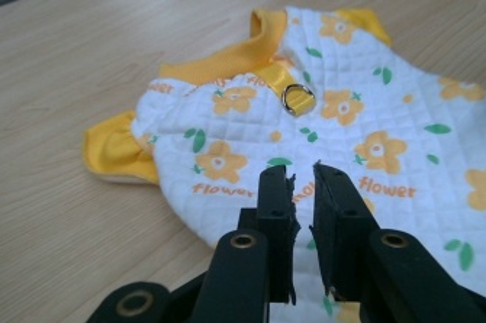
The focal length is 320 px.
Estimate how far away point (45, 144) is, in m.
0.214
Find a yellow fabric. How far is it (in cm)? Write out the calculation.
Location: (118, 161)
Edge pixels: (88, 168), (141, 147)
Span in pixels = sqrt((141 - 88)**2 + (168 - 147)**2) = 57 px
Real span ~ 3.5 cm
Distance from the camera = focal length * real span / span in pixels = 320 * 3.5 / 57 = 19.6 cm
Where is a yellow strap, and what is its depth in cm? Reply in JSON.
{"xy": [290, 90], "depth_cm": 20.9}
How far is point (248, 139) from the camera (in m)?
0.189
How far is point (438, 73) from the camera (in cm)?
24.2
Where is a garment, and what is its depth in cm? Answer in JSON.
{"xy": [463, 186], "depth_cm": 16.8}
